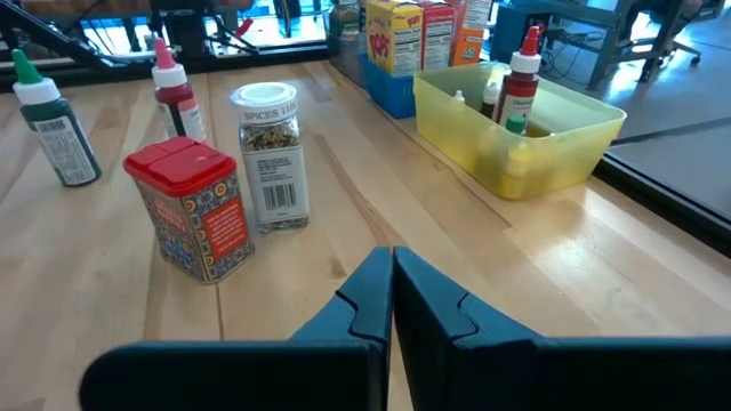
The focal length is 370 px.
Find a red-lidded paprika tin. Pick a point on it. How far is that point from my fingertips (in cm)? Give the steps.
Where the fingertips would meet: at (399, 269), depth ≈ 10.9 cm
Red-lidded paprika tin: at (184, 172), depth ≈ 21.9 cm
Forward = object depth − fingertip depth = 21.9 − 10.9 = 11.0 cm
Right of the fingertips ≈ -11.6 cm
Down from the fingertips ≈ -3.8 cm
Straight-line distance = √(forward² + right² + down²) = √(11.0² + (-11.6)² + (-3.8)²) = 16.4 cm
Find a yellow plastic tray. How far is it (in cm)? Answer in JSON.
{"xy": [521, 166], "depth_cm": 31.1}
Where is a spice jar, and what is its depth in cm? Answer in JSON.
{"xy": [265, 101], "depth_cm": 24.2}
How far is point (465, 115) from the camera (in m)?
0.346
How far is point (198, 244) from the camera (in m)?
0.234
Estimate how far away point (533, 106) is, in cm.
42.1
